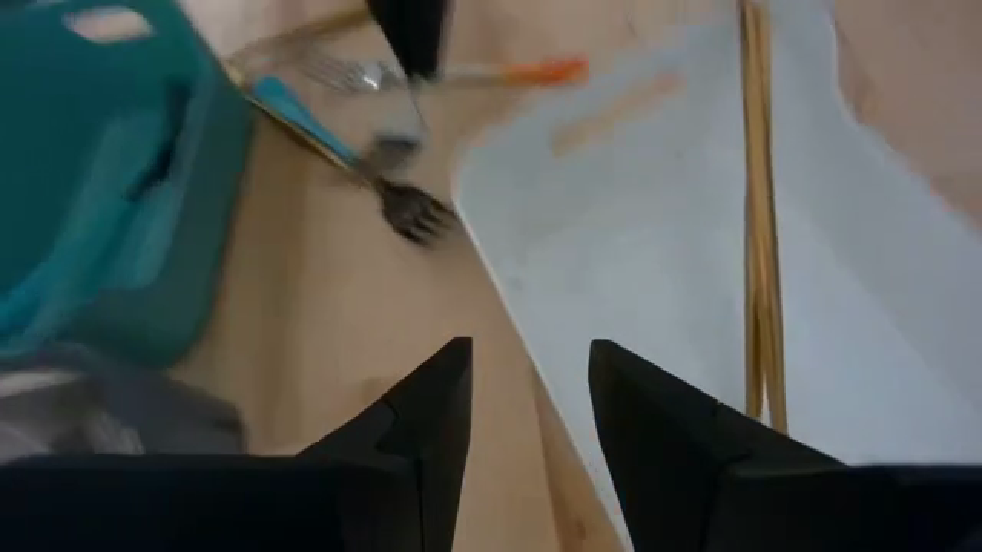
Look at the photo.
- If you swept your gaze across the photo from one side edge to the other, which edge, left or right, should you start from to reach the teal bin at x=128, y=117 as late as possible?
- Right.
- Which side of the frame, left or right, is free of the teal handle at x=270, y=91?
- Right.
